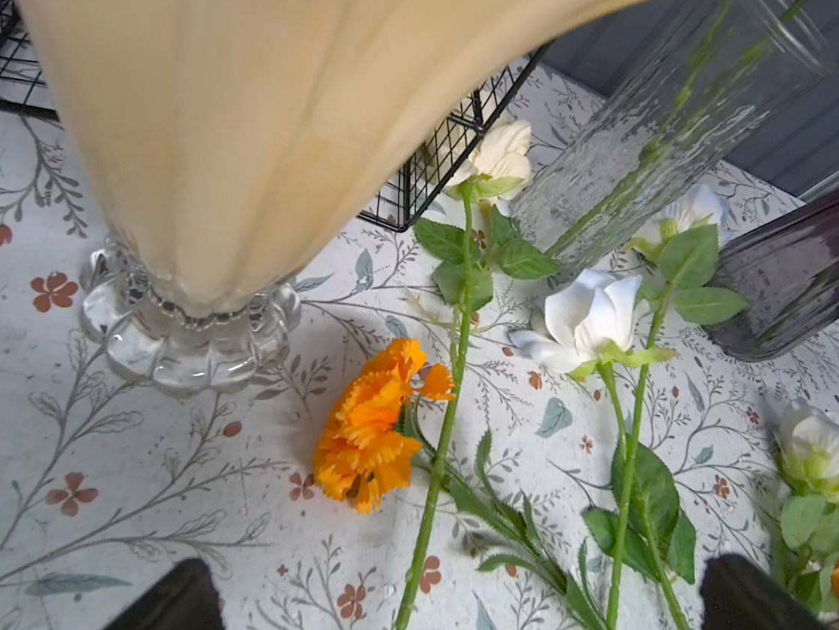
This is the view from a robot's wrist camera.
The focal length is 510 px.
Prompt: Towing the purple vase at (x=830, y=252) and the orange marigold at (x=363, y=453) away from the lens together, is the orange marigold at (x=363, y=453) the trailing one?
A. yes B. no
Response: A.

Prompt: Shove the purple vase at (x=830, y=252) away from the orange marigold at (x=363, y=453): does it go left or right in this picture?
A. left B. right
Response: B.

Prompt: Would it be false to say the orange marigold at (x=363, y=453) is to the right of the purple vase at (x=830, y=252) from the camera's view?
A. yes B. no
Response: A.

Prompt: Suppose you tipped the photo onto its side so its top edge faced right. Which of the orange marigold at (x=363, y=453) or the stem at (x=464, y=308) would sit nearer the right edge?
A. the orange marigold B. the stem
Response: B.

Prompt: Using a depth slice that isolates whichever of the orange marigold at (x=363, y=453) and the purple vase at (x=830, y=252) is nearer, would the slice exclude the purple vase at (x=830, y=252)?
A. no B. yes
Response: B.

